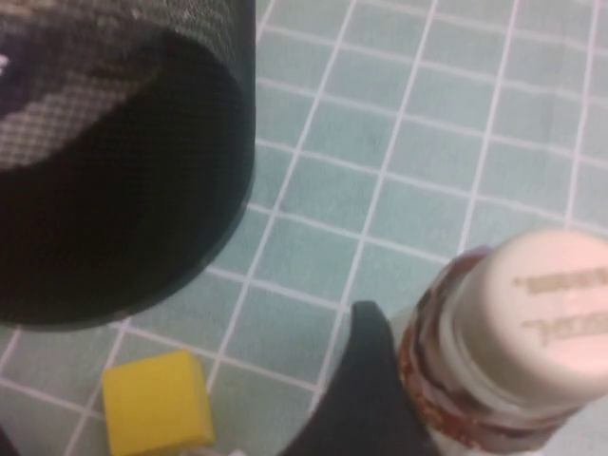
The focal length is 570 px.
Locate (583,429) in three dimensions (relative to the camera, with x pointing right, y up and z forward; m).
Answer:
(0.123, -0.083, 0.255)

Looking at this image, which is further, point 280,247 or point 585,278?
point 280,247

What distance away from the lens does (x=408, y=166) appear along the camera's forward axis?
0.32 meters

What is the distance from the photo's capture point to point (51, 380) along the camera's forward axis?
0.27 meters

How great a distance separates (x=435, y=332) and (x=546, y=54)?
28.2 centimetres

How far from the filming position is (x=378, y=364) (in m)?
0.09

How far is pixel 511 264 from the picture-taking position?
10.3 cm

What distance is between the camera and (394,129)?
1.069ft

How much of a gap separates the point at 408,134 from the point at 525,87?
0.249ft

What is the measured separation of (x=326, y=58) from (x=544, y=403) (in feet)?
0.93

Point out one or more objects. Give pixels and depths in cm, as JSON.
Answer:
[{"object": "small brownish bottle", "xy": [503, 351], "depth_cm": 10.0}]

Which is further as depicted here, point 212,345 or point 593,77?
point 593,77

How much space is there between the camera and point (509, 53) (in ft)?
1.14

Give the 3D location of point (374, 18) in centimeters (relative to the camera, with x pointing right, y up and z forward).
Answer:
(4.5, 13.9, 36.3)

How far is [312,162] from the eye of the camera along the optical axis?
0.32m

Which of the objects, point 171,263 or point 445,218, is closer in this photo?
point 171,263

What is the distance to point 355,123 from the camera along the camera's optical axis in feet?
1.08

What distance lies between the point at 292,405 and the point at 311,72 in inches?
7.66
